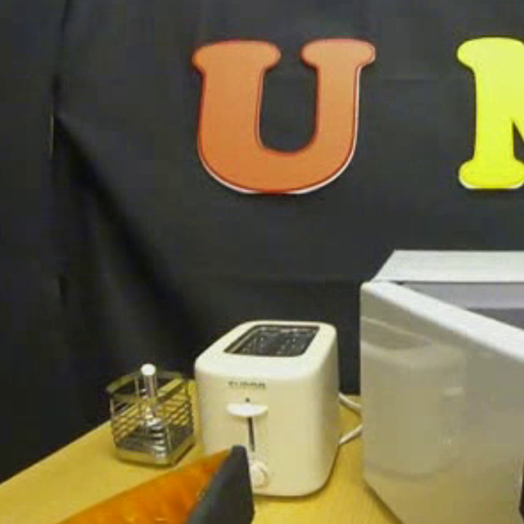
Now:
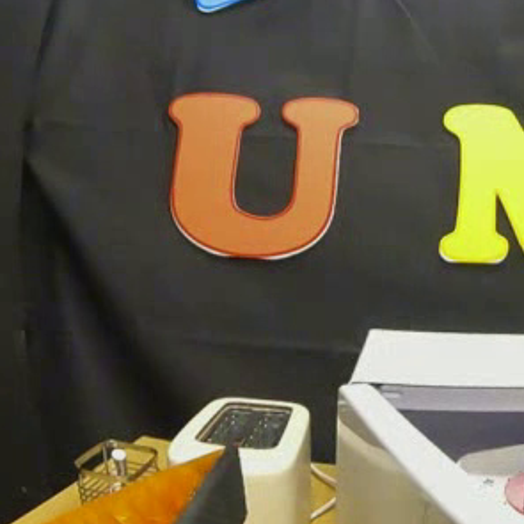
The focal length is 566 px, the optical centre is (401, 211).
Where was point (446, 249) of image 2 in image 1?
[466, 176]
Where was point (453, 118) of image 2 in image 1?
[467, 52]
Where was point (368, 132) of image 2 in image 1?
[385, 68]
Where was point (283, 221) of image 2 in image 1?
[306, 155]
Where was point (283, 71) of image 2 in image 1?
[300, 17]
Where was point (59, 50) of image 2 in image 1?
[83, 13]
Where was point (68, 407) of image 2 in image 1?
[104, 355]
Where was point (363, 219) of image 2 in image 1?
[384, 150]
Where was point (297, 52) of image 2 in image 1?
out of view
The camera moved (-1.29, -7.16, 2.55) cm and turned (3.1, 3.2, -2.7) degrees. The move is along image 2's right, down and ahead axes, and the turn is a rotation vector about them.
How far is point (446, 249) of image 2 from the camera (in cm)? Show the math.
In image 1: (466, 176)
Lens distortion: too large to triangulate
Depth by eye ≈ 83.0 cm
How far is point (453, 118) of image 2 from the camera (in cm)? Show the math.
In image 1: (467, 52)
Lens distortion: too large to triangulate
Depth by eye ≈ 85.7 cm
